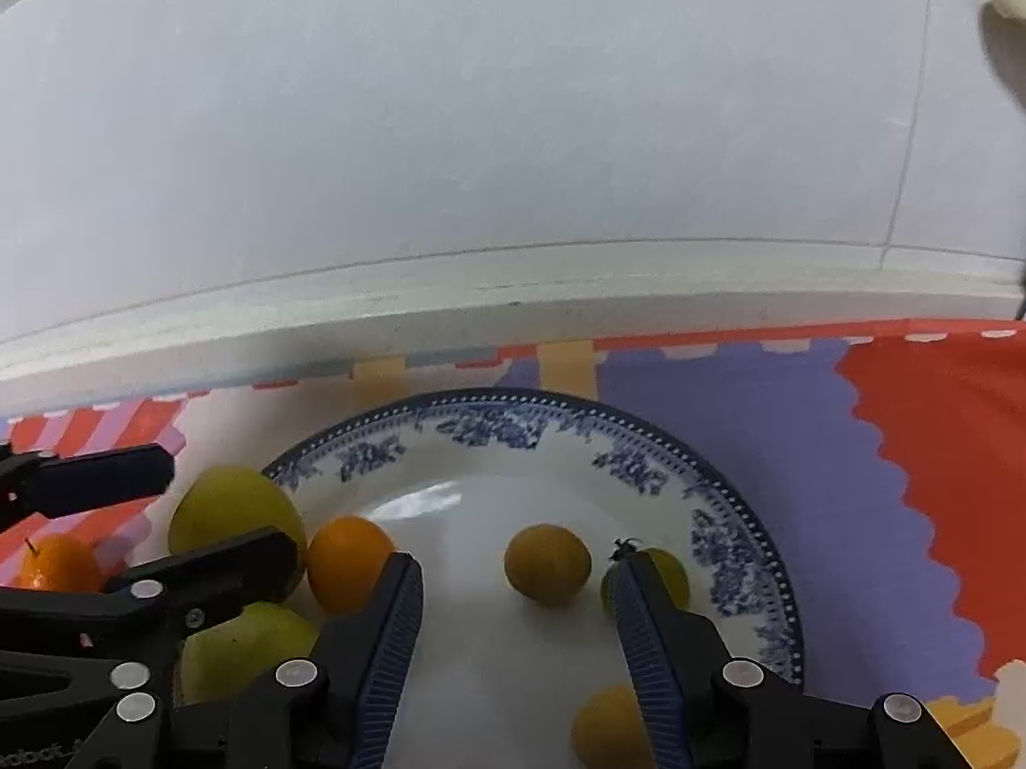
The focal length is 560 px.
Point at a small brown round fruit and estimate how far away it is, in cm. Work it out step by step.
Pixel: (547, 563)
Opposite edges: (510, 540), (583, 586)
Apparent span = sqrt((583 - 510)^2 + (586 - 540)^2) = 86 px
Actual span: about 2.7 cm
Distance = focal length * actual span / apparent span = 560 * 2.7 / 86 = 17.6 cm
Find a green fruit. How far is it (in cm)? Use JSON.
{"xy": [228, 654], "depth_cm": 12.7}
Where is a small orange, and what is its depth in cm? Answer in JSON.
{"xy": [350, 551], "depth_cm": 17.0}
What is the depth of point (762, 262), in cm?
24.6
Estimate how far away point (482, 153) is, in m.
0.21
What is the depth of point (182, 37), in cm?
15.8
